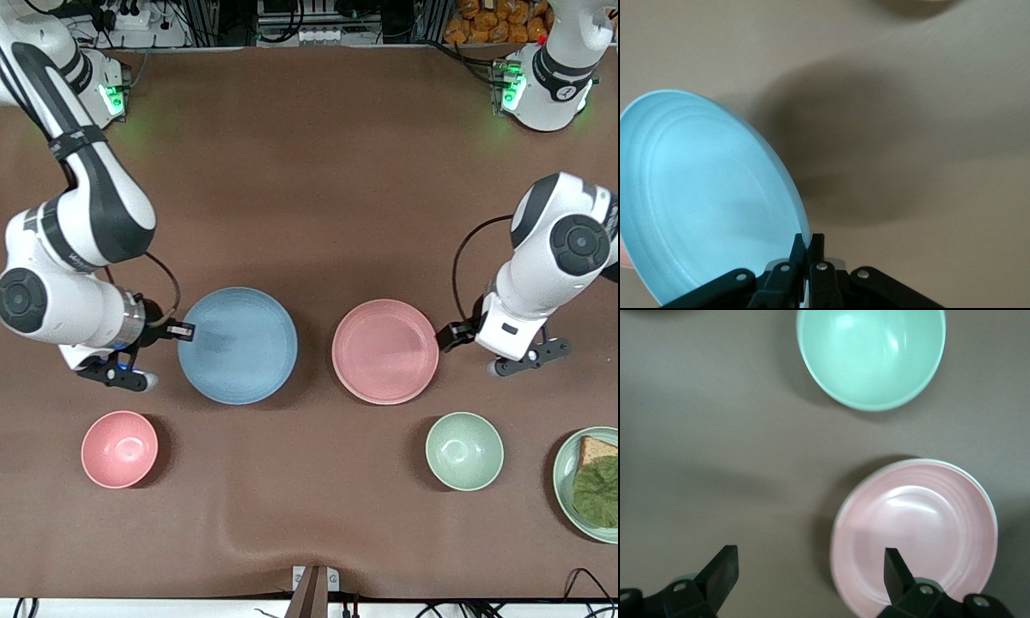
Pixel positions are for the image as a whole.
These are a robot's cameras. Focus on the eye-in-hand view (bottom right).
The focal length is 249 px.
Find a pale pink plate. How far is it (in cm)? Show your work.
Pixel: (921, 541)
Endpoints: (830, 550), (996, 518)
Span in pixels = sqrt((996 - 830)**2 + (550 - 518)**2) = 169 px
Actual span ~ 19.0 cm
Distance = focal length * actual span / span in pixels = 249 * 19.0 / 169 = 28.0 cm
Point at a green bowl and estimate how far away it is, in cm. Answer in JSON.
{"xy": [871, 355], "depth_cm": 26.4}
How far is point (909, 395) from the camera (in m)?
0.233
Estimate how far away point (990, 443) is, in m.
0.301
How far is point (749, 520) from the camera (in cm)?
28.8
